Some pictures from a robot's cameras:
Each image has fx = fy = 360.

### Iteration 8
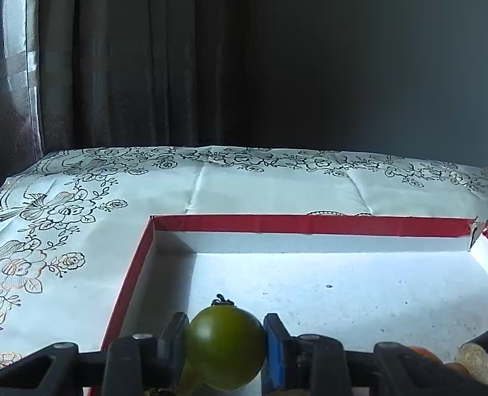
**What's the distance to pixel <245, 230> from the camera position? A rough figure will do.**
29 cm

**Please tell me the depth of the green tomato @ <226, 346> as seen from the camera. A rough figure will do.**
12 cm


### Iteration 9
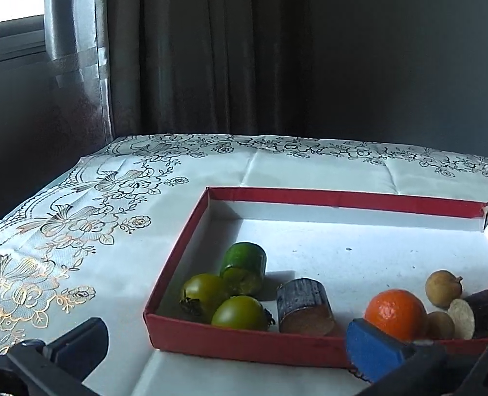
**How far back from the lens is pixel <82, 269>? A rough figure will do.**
29 cm

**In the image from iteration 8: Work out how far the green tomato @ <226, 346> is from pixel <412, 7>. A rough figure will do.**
119 cm

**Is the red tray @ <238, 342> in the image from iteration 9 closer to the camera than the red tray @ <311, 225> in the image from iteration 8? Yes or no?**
yes

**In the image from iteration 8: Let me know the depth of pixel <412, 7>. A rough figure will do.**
95 cm

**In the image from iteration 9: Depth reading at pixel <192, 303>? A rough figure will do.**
22 cm

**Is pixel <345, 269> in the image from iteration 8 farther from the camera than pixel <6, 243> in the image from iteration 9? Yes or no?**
no

